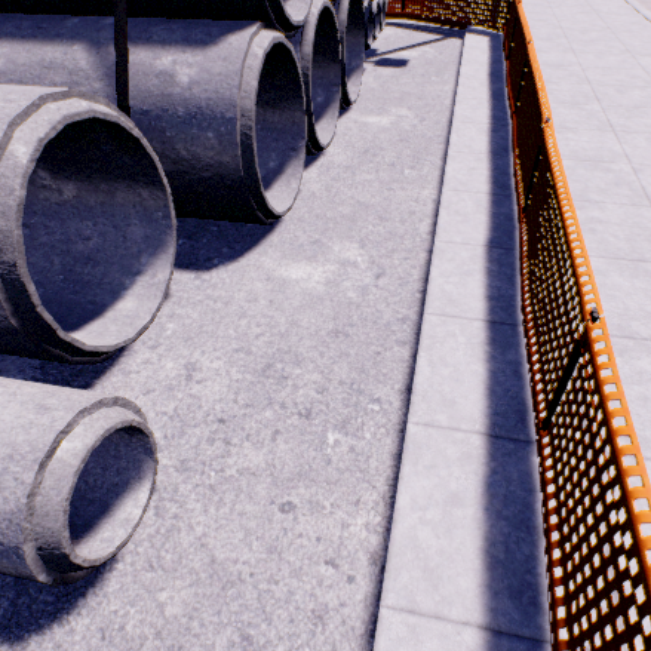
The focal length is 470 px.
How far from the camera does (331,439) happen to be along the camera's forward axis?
3.48 metres

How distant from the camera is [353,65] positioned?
31.3 feet

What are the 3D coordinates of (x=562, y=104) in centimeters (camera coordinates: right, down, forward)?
(422, -388, 835)

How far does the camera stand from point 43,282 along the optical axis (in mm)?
5001

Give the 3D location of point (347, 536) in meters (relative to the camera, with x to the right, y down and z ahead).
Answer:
(0.15, 1.34, 2.92)

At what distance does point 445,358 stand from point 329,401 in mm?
1015

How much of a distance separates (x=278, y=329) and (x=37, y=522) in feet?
8.08

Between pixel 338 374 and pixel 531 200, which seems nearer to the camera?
pixel 338 374

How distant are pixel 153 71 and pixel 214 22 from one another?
2.72 ft

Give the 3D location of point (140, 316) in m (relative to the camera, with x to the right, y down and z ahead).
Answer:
(-1.73, -0.07, 4.59)

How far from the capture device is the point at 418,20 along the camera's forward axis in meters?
14.3

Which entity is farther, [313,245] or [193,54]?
[313,245]

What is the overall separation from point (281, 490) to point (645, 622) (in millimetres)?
2214

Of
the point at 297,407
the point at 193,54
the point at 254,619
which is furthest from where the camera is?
the point at 193,54

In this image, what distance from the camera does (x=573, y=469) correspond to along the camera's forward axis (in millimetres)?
2510

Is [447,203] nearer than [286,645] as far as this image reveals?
No

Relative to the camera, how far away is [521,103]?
7.22 meters

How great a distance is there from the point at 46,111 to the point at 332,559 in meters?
3.42

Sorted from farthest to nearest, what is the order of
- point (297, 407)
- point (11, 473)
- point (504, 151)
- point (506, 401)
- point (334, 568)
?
point (504, 151)
point (297, 407)
point (506, 401)
point (334, 568)
point (11, 473)

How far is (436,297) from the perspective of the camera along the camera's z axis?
14.6ft

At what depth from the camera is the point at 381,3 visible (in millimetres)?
13178

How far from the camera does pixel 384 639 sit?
7.72 ft

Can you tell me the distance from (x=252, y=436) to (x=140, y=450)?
78 centimetres
